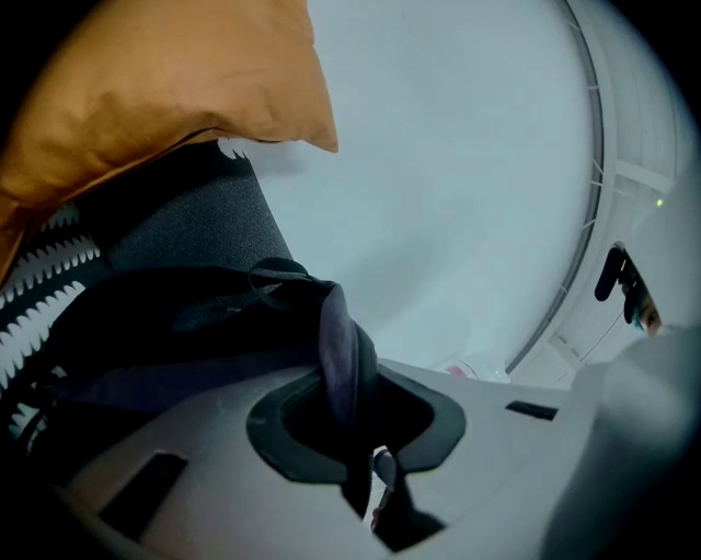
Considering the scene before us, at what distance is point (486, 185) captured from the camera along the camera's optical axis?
323 millimetres

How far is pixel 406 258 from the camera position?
0.392 meters

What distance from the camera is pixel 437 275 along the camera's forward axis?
0.437 m

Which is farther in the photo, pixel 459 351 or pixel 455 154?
pixel 459 351

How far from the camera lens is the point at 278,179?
0.258 metres

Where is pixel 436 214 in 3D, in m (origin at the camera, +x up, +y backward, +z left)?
(0.150, -0.347, -0.194)

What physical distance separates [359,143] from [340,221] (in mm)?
153

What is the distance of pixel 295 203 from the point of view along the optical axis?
0.287 metres

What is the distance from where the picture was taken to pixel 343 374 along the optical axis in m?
0.087

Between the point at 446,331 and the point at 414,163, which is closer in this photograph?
the point at 414,163

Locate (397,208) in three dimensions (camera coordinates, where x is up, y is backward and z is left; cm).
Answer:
(15.0, -32.6, -9.2)

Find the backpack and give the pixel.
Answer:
(186,328)

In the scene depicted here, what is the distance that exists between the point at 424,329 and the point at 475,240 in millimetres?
342

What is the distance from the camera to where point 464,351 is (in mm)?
728

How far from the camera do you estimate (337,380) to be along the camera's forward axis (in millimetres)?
85

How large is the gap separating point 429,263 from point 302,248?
0.318 m

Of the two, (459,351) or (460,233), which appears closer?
(460,233)

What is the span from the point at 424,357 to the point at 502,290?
44.0 cm
